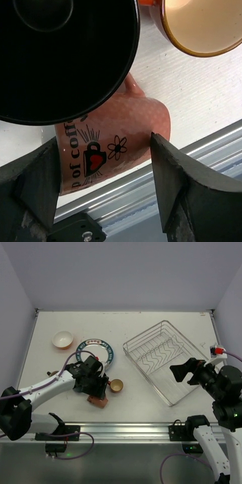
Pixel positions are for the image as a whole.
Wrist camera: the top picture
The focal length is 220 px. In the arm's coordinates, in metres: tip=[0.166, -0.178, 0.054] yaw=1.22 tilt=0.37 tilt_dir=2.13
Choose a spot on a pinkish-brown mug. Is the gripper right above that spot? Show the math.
Pinkish-brown mug: at (115, 130)
Spot straight below the gripper: (106, 145)
Error right in the image ~ 0.004 m
Error up in the image ~ 0.021 m
Image right, in the arm's axes = (cos(yaw), sin(yaw)) = (cos(1.22), sin(1.22)) = (0.344, 0.939)
Image up, in the arm's axes = (-sin(yaw), cos(yaw)) = (-0.939, 0.344)
Move = error right * image right + error up * image up = 0.004 * (0.344, 0.939) + 0.021 * (-0.939, 0.344) = (-0.018, 0.011) m
New position = tip + move = (0.166, -0.178) + (-0.018, 0.011) = (0.148, -0.167) m
Distance to move = sqrt((-0.018)**2 + 0.011**2) = 0.021 m
Lined up (within 0.02 m)? 0.021 >= 0.02, so no
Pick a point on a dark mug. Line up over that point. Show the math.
Dark mug: at (37, 40)
Spot straight below the gripper: (106, 145)
Error right in the image ~ -0.035 m
Error up in the image ~ 0.065 m
Image right, in the arm's axes = (cos(yaw), sin(yaw)) = (cos(1.22), sin(1.22)) = (0.344, 0.939)
Image up, in the arm's axes = (-sin(yaw), cos(yaw)) = (-0.939, 0.344)
Move = error right * image right + error up * image up = -0.035 * (0.344, 0.939) + 0.065 * (-0.939, 0.344) = (-0.073, -0.011) m
New position = tip + move = (0.166, -0.178) + (-0.073, -0.011) = (0.093, -0.189) m
Distance to move = sqrt((-0.073)**2 + (-0.011)**2) = 0.074 m
Already lined up (within 0.02 m)? 0.074 >= 0.02, so no
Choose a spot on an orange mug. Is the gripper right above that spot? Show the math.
Orange mug: at (216, 12)
Spot straight below the gripper: (106, 145)
Error right in the image ~ 0.076 m
Error up in the image ~ 0.080 m
Image right, in the arm's axes = (cos(yaw), sin(yaw)) = (cos(1.22), sin(1.22)) = (0.344, 0.939)
Image up, in the arm's axes = (-sin(yaw), cos(yaw)) = (-0.939, 0.344)
Move = error right * image right + error up * image up = 0.076 * (0.344, 0.939) + 0.080 * (-0.939, 0.344) = (-0.049, 0.099) m
New position = tip + move = (0.166, -0.178) + (-0.049, 0.099) = (0.117, -0.079) m
Distance to move = sqrt((-0.049)**2 + 0.099**2) = 0.110 m
Lined up (within 0.02 m)? 0.110 >= 0.02, so no
